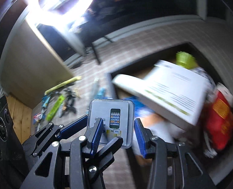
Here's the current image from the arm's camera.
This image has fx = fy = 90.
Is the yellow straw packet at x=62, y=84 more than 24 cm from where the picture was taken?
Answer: Yep.
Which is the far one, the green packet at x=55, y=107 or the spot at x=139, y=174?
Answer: The green packet at x=55, y=107.
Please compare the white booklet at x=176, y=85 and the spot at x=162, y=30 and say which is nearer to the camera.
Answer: The white booklet at x=176, y=85.
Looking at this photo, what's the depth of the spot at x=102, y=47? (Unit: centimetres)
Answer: Approximately 42.9 cm.
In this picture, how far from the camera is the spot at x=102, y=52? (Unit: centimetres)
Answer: Approximately 41.0 cm.
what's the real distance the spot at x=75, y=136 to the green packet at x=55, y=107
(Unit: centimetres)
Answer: Approximately 19.5 cm.
